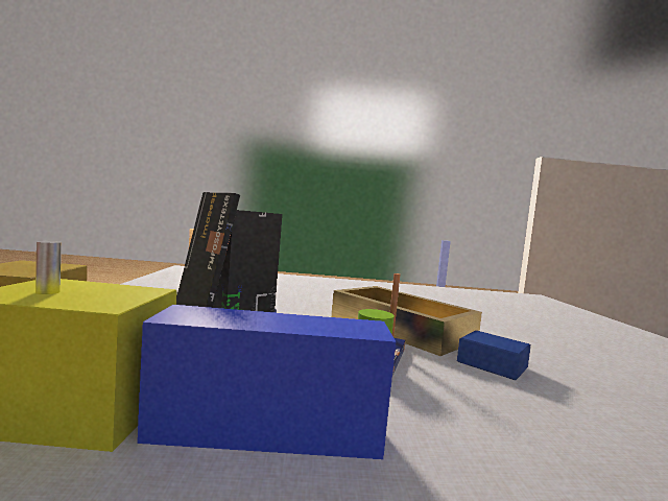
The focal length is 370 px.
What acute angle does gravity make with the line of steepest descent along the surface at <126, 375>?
0 degrees
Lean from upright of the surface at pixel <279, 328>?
89 degrees
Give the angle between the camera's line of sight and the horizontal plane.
5 degrees
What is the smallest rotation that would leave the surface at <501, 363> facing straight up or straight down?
90 degrees
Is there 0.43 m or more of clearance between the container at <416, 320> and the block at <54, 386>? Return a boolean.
false
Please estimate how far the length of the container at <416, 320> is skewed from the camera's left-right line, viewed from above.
45 degrees
